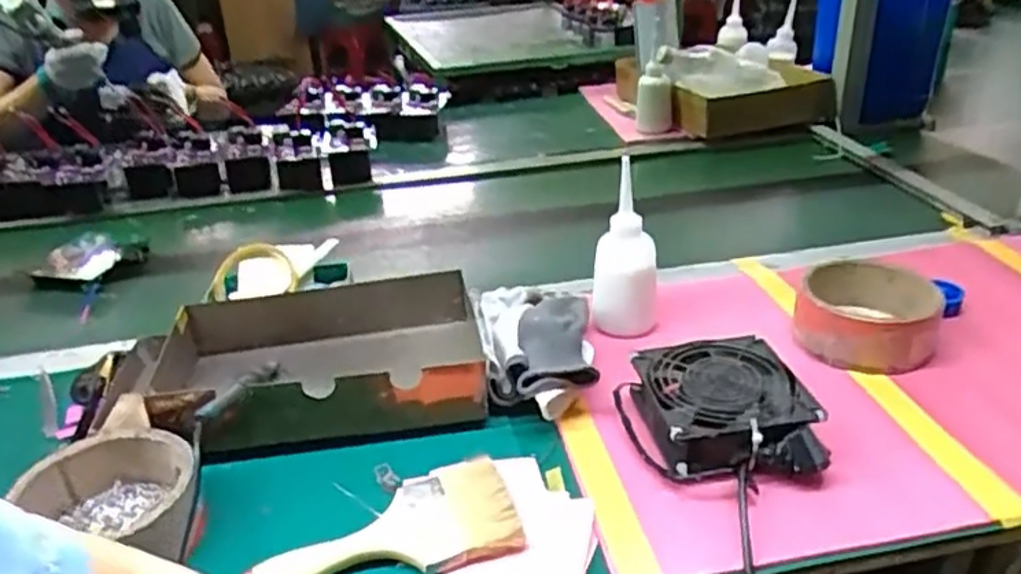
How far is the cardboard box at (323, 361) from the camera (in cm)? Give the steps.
Opposite edges: (149, 388), (481, 344)
True size ≈ 30.6 cm
Size in pixels = √((481 - 149)² + (388 - 344)²) = 335 px
Focal length ≈ 770 px
Depth = focal length × true size / size in pixels = 770 × 30.6 / 335 = 70.3 cm
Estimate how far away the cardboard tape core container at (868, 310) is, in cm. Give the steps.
Opposite edges: (791, 317), (942, 316)
True size ≈ 14.6 cm
Size in pixels = √((942 - 791)² + (317 - 316)²) = 151 px
Depth = focal length × true size / size in pixels = 770 × 14.6 / 151 = 74.5 cm
